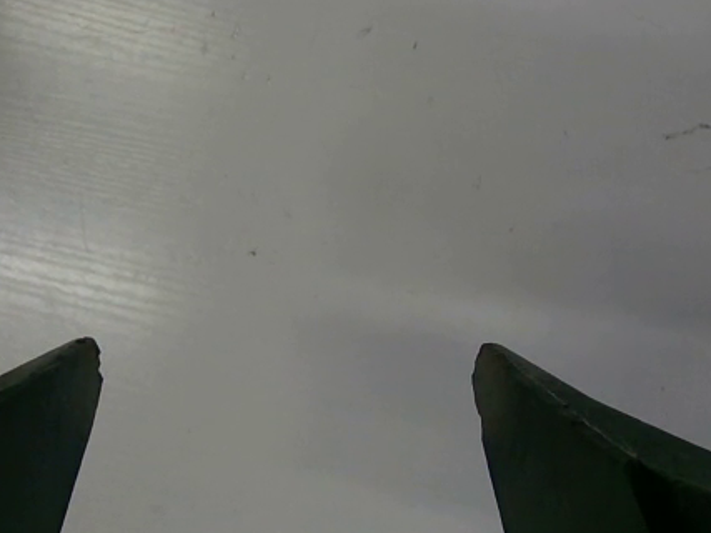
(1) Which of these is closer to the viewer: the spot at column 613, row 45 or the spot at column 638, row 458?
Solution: The spot at column 638, row 458
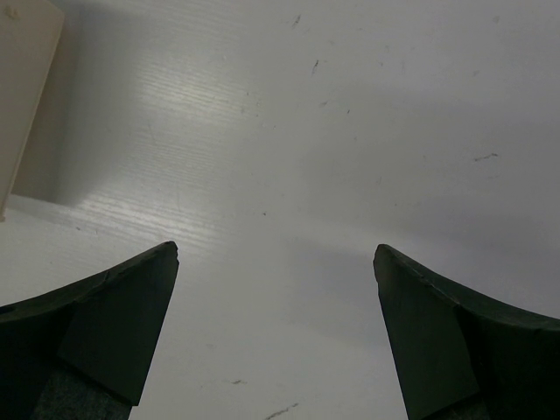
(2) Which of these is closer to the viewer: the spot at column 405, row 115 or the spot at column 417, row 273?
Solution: The spot at column 417, row 273
